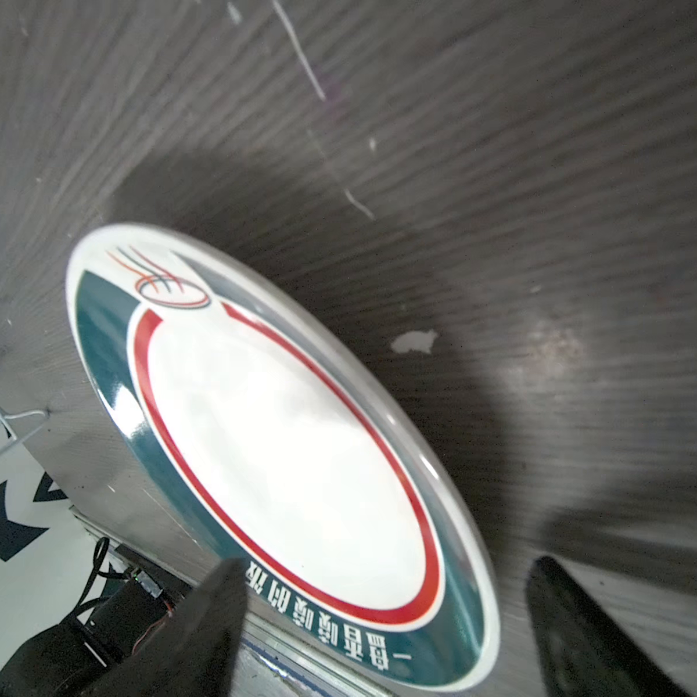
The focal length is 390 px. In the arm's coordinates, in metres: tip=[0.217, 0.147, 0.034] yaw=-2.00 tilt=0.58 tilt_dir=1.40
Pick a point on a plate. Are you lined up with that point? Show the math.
Plate: at (293, 466)
Where the gripper would land: (422, 533)
Gap right in the image: about -0.051 m
Gap up in the image: about -0.010 m (measured parallel to the ground, though from here the point appears above the landing spot)
Image right, in the arm's axes = (cos(yaw), sin(yaw)) = (cos(-2.00), sin(-2.00)) = (-0.416, -0.909)
Image up, in the arm's axes = (-sin(yaw), cos(yaw)) = (0.909, -0.416)
Move = gap right * image right + gap up * image up = -0.051 * (-0.416, -0.909) + (-0.010) * (0.909, -0.416) = (0.012, 0.051) m
Target = tip + move = (0.217, 0.147) + (0.012, 0.051) = (0.229, 0.198) m
Length of the move = sqrt(0.012^2 + 0.051^2) = 0.052 m
Lined up (within 0.02 m)? 0.052 >= 0.02, so no
